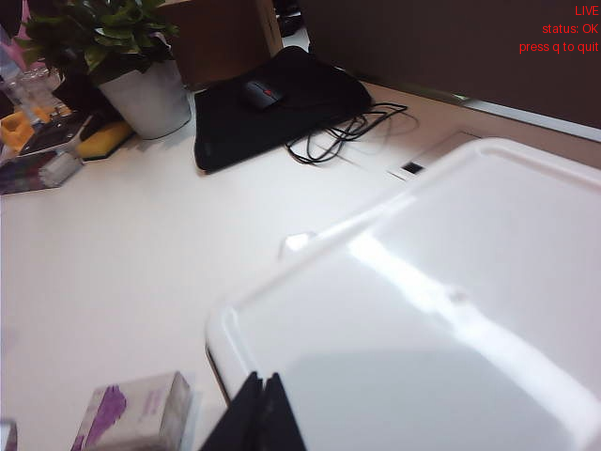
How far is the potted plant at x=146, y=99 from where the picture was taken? 792 millimetres
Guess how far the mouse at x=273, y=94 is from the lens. 733 millimetres
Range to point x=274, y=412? 83 millimetres
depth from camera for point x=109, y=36 682 millimetres
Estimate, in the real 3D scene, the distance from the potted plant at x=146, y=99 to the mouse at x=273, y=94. 247 millimetres
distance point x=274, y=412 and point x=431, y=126 534 millimetres
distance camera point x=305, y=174 567 millimetres
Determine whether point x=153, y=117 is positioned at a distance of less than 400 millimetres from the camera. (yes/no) No
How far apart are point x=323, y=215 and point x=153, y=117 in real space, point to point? 503 millimetres
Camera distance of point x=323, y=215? 483 millimetres
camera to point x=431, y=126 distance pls 562 millimetres
